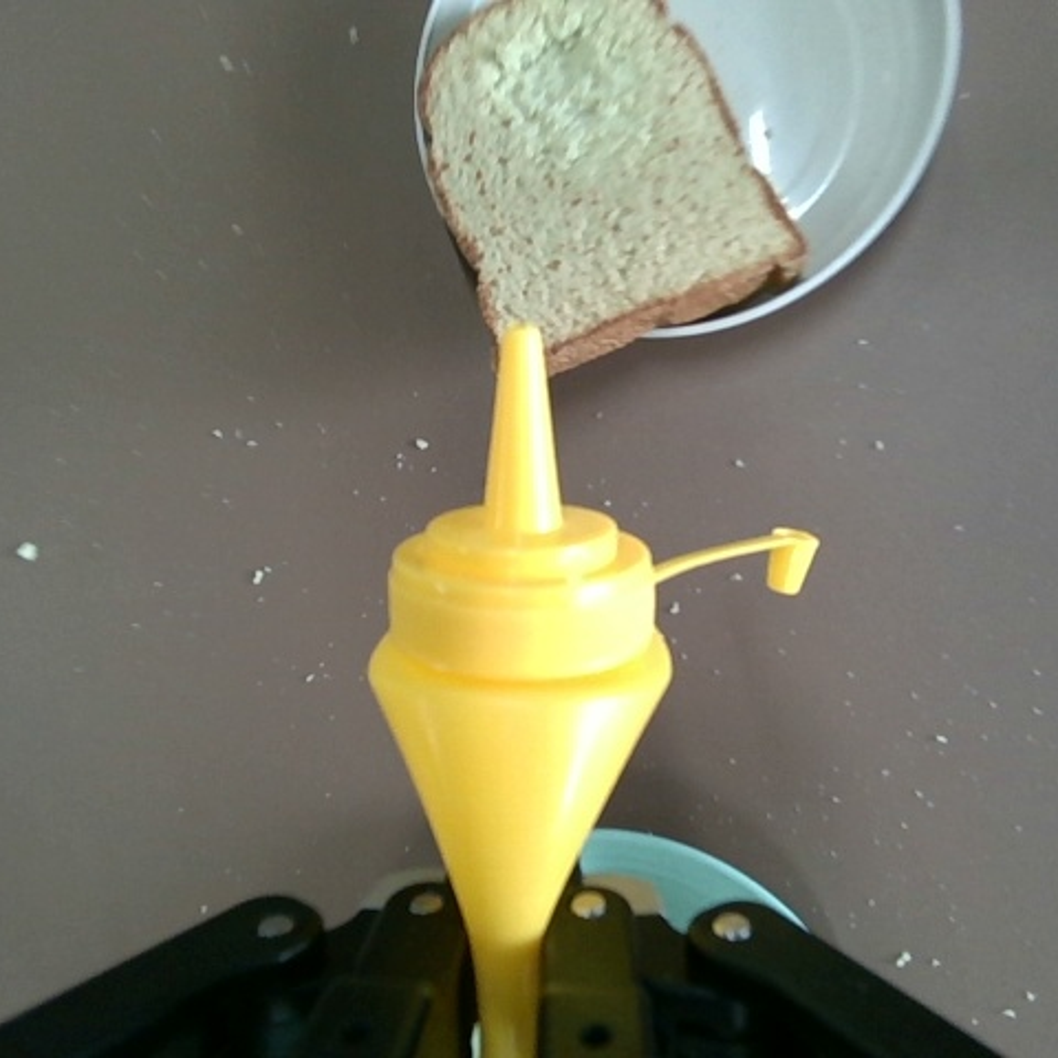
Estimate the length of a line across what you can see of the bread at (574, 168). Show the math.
Real span ≈ 10.7 cm
Endpoints: (446, 221), (725, 106)
Span in pixels = √((725 - 446)² + (221 - 106)²) = 302 px
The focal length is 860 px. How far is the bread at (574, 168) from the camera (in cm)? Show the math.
Distance from the camera = focal length × real span / span in pixels = 860 × 10.7 / 302 = 30.5 cm
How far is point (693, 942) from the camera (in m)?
0.109
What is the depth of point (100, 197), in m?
0.394
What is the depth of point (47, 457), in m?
0.399
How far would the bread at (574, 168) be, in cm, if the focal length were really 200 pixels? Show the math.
Distance from the camera = focal length × real span / span in pixels = 200 × 10.7 / 302 = 7.1 cm
